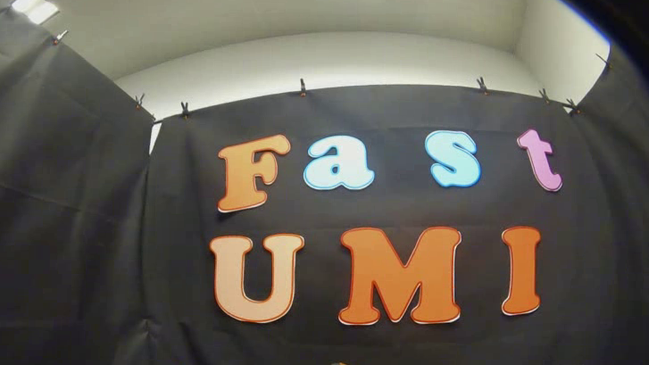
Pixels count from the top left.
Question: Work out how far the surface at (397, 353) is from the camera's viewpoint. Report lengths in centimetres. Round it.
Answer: 63

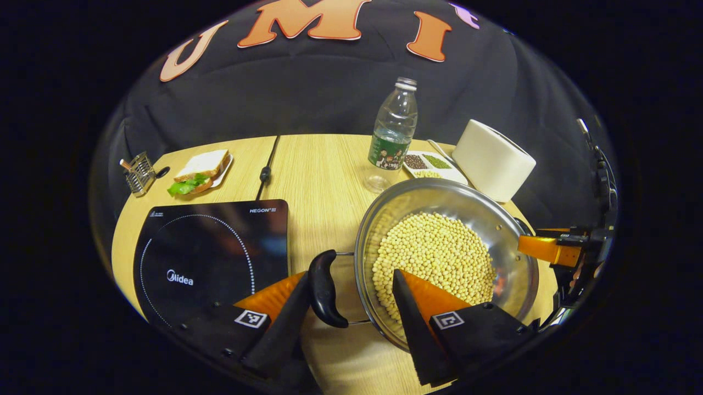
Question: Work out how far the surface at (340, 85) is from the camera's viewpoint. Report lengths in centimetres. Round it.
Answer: 39

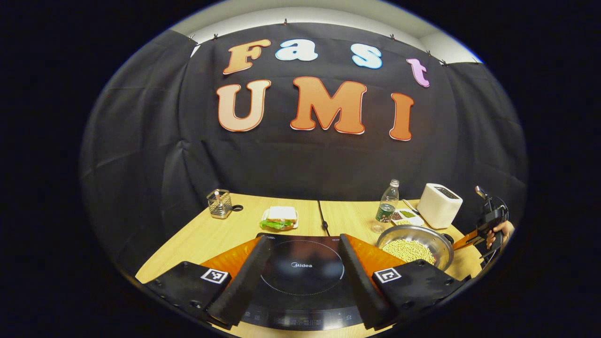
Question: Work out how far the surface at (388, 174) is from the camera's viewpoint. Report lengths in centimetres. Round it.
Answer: 70

